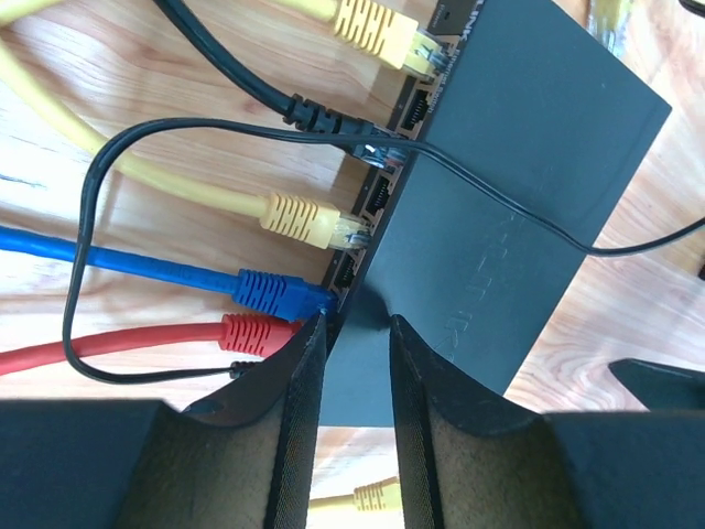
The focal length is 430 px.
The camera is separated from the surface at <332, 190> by 14.8 centimeters.
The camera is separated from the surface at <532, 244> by 16.2 centimeters.
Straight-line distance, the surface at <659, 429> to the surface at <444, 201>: 10.9 centimeters.
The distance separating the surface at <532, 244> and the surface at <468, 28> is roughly 8.0 centimeters.
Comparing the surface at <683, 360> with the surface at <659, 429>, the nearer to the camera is the surface at <659, 429>.
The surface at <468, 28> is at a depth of 11.9 centimeters.
